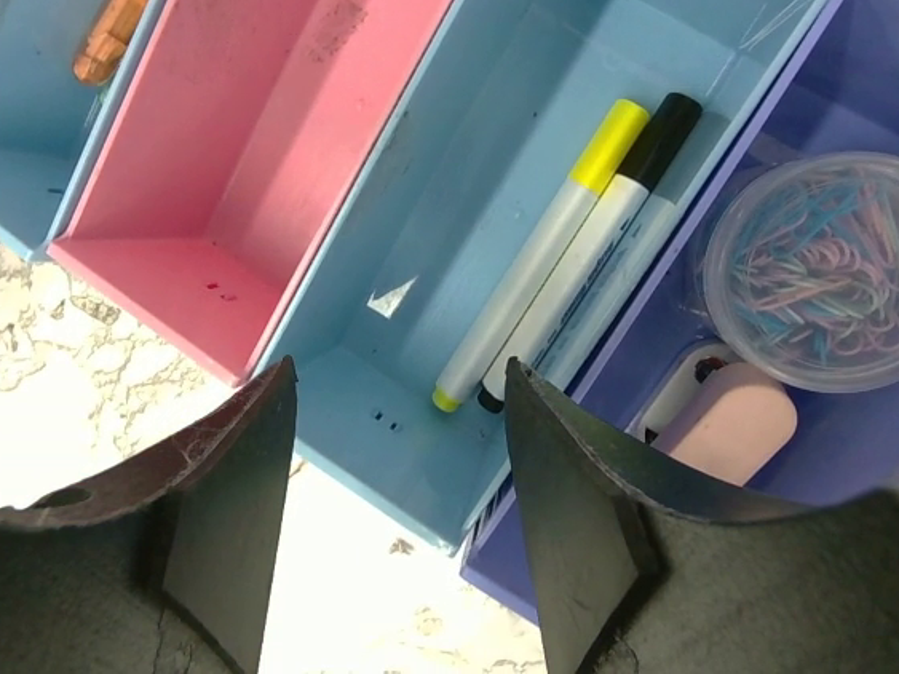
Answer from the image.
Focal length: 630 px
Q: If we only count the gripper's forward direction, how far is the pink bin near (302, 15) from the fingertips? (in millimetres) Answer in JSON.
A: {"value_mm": 145}
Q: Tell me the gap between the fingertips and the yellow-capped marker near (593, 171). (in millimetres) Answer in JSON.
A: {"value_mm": 101}
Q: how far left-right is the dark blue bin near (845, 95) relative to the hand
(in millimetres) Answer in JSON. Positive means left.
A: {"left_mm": -132}
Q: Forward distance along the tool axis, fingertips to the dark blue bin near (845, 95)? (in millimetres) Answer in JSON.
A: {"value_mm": 81}
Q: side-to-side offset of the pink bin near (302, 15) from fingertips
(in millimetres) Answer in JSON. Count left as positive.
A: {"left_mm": 36}
